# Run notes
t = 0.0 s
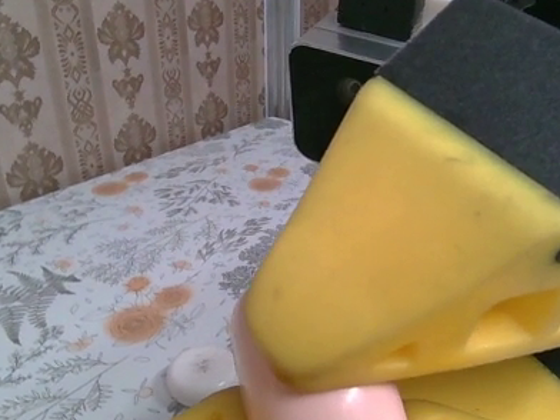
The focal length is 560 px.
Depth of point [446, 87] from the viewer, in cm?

7

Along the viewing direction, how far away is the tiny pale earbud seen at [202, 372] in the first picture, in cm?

37

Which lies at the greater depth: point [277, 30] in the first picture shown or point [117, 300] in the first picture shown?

point [277, 30] in the first picture shown

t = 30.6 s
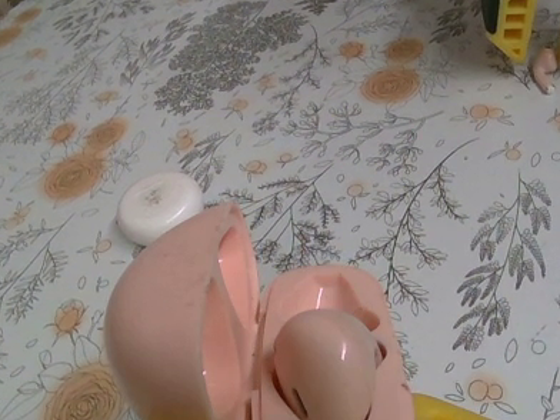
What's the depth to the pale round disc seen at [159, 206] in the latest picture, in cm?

31

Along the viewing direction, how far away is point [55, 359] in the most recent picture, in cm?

28

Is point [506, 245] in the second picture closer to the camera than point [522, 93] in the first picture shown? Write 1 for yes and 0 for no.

0

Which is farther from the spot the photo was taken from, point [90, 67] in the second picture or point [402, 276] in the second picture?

point [90, 67] in the second picture

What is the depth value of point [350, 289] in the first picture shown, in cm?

6

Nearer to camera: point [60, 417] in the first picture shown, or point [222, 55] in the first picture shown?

point [60, 417] in the first picture shown

